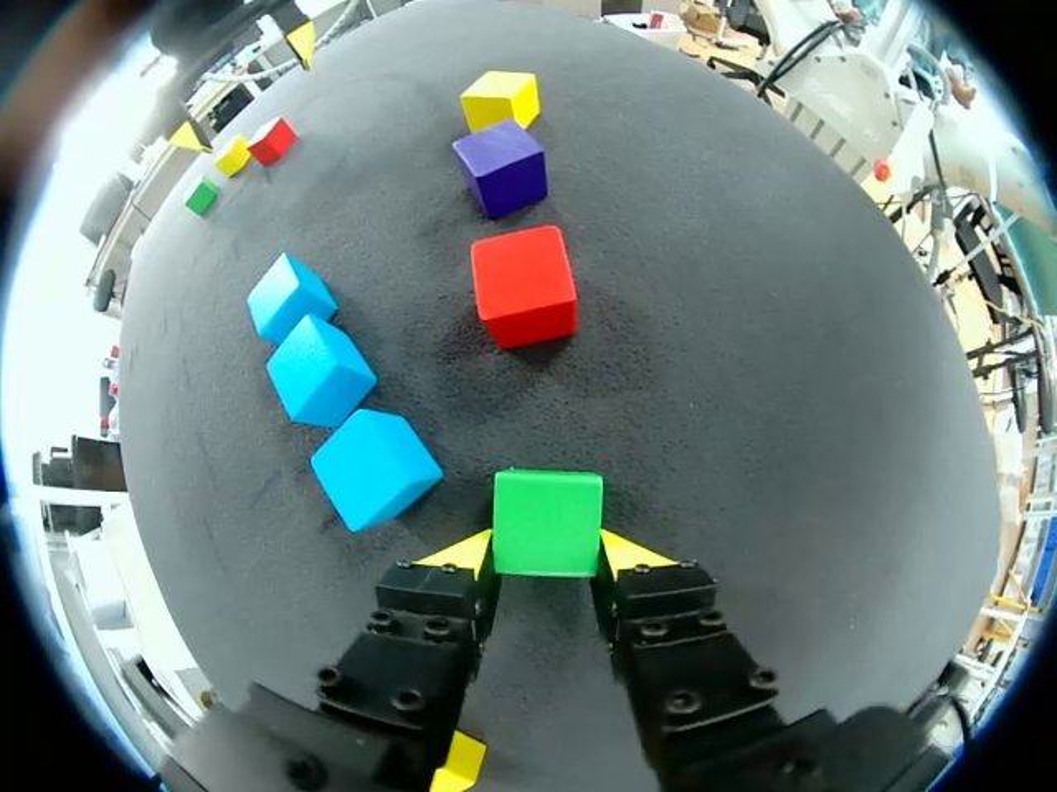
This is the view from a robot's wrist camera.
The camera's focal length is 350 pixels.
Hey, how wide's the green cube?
Somewhere near 30 millimeters.
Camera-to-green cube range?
About 90 millimeters.
